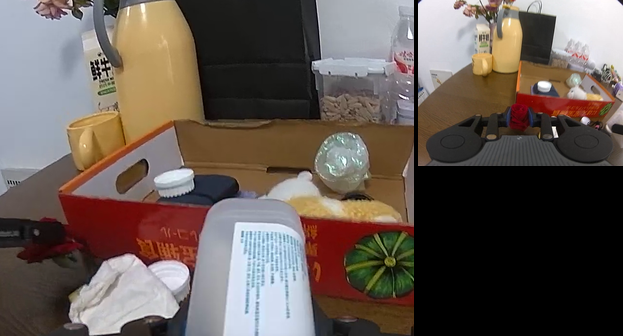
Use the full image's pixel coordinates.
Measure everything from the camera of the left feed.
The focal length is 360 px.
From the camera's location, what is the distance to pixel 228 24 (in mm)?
604

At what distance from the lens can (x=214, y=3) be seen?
1.979 feet

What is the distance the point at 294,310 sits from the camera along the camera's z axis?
8.9cm

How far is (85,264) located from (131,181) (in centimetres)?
13.0

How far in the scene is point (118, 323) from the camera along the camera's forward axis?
22.4 cm

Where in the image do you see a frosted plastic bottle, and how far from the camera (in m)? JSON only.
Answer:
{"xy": [249, 304], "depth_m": 0.091}

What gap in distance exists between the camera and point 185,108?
573 millimetres

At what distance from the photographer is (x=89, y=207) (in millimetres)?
310

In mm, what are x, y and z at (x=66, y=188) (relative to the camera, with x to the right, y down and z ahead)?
(-137, 16, 336)

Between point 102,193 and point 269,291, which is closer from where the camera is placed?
point 269,291

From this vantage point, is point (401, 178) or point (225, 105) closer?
point (401, 178)

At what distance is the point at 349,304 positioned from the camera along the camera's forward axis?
0.23 meters

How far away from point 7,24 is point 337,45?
3.369 ft

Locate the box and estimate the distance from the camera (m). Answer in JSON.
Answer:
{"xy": [391, 261], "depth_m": 0.209}

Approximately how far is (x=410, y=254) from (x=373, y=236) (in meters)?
0.03

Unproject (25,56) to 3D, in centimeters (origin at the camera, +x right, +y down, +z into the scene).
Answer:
(-58.5, -37.2, 102.8)

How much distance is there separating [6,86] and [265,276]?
1.30 meters

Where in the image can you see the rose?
(46, 251)

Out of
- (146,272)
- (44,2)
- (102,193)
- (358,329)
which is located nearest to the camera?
(358,329)

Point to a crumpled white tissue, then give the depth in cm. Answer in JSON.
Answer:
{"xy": [123, 295], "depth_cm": 24.9}

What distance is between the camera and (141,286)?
10.03 inches
